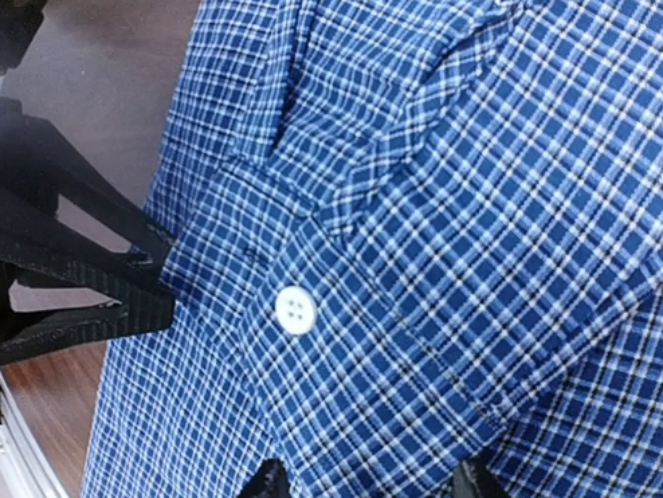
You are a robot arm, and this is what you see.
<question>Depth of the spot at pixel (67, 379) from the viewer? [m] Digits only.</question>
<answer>0.248</answer>
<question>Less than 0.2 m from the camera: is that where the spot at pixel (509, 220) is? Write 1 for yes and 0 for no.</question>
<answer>1</answer>
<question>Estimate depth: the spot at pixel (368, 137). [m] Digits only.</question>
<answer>0.115</answer>
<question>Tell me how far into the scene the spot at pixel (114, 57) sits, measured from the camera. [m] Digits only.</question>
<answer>0.240</answer>
